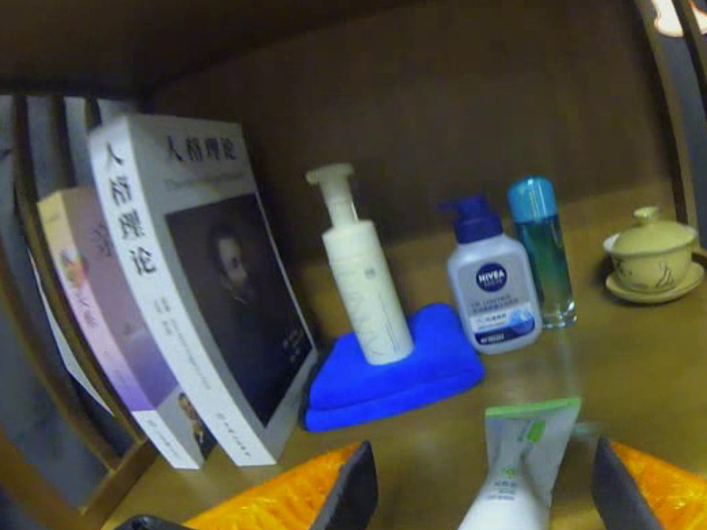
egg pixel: Not visible.
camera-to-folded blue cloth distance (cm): 29.7
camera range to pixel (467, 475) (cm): 20.5
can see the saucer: Yep.
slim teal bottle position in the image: (542, 248)
